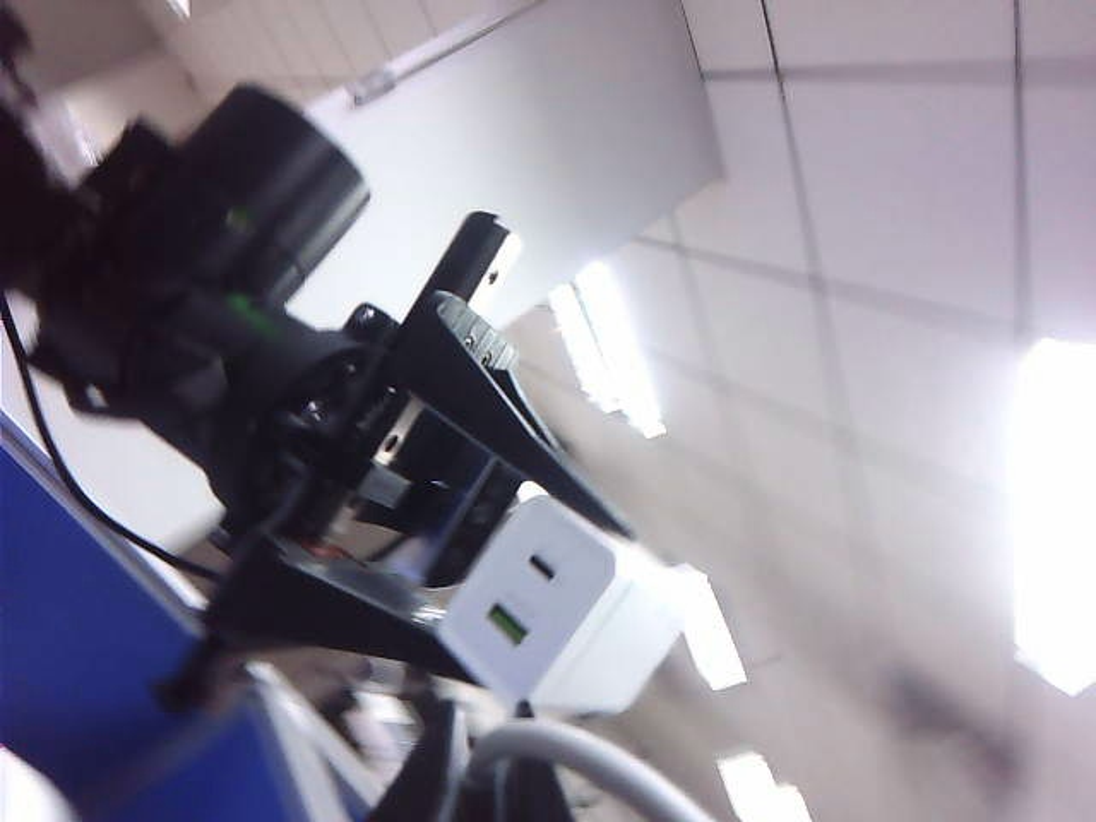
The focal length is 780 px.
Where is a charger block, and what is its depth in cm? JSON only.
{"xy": [581, 644], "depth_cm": 18.7}
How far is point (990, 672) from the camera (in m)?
2.323
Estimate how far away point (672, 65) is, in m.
1.917
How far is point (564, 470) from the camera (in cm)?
20.8
